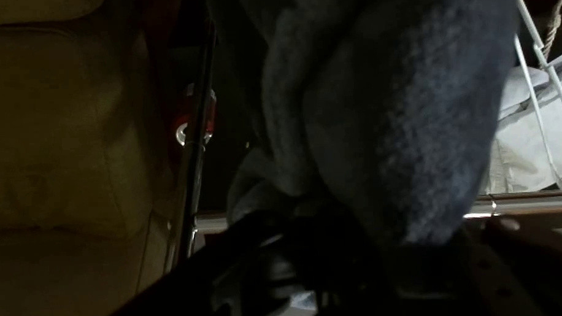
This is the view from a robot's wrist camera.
more distant: the rob @ (403, 75) or the spot at pixel (118, 19) ... the spot at pixel (118, 19)
direct distance the spot at pixel (118, 19)–the rob @ (403, 75) ... 34.6 inches
the spot at pixel (170, 256) camera distance ... 16.3 inches
